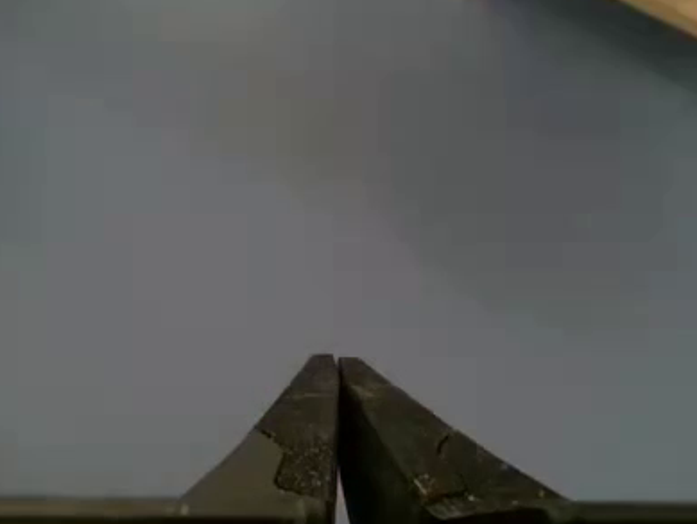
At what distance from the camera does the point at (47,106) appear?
50 cm.

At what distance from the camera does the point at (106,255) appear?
43 cm.

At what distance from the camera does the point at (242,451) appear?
7 cm.

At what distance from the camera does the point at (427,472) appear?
6 cm.

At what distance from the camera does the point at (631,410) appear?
33 cm.

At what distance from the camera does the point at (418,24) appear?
44 cm.

